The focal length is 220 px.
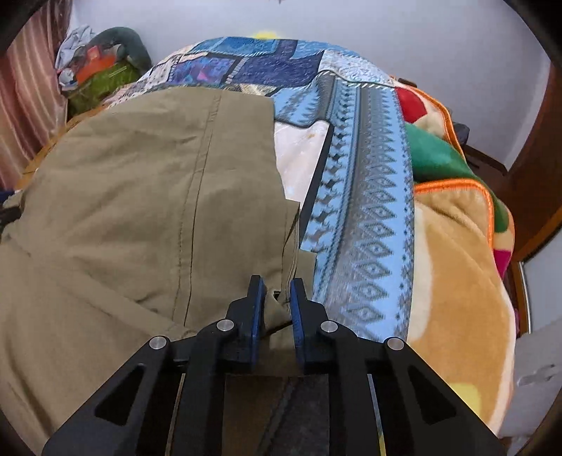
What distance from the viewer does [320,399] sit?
0.302ft

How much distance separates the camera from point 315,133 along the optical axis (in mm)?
201

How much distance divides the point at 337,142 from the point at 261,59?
0.41 m

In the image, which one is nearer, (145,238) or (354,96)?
(145,238)

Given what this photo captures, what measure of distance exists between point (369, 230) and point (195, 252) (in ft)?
0.40

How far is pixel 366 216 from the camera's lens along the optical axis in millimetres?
152

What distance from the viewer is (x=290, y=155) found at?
19.4cm

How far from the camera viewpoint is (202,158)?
0.17 meters

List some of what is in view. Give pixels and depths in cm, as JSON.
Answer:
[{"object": "fleece blanket", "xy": [457, 246], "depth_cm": 13.4}, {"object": "pants", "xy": [141, 196], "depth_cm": 14.2}]

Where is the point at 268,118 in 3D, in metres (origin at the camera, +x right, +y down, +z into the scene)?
(-0.006, -0.129, 0.221)

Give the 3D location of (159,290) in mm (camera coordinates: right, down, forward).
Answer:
(-74, 37, 121)

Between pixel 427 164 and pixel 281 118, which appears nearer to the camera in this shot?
pixel 427 164

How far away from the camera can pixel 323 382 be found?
0.314 feet

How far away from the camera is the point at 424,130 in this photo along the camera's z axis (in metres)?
0.19

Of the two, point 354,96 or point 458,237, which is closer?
point 458,237

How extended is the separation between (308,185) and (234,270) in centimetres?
9.5

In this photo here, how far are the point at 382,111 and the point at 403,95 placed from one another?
0.08 meters

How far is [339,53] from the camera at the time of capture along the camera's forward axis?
327 millimetres
